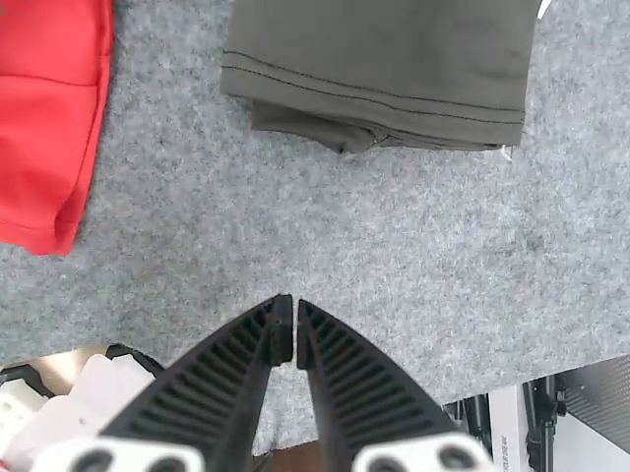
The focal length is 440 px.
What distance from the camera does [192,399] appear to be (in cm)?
8.8

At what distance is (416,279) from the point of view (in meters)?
0.282

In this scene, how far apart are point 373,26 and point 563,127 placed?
0.144 m

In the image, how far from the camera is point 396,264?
27.6cm

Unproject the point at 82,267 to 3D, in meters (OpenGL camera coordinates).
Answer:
(-0.128, -0.017, -0.235)

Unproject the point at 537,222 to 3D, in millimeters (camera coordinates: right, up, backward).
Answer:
(140, 9, -292)

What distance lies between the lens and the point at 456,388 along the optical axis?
0.999ft

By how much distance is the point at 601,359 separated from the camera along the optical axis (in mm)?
328

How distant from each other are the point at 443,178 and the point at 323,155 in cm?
7.7

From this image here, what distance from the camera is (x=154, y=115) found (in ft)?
0.748

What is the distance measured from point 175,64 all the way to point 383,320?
189mm

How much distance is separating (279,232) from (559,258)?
0.629 feet

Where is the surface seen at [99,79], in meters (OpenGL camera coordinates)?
(-0.108, 0.076, -0.215)

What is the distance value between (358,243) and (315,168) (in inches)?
2.06

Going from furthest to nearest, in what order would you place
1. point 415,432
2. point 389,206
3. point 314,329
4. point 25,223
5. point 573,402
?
point 573,402, point 389,206, point 25,223, point 314,329, point 415,432

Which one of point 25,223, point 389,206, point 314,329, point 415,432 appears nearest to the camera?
point 415,432

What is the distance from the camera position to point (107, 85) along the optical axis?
0.715 ft

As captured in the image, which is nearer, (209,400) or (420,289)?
(209,400)

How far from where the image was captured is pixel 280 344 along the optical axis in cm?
12.0

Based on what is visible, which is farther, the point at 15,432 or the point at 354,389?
the point at 15,432

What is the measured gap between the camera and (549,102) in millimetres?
276

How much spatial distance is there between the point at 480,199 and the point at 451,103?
76 millimetres
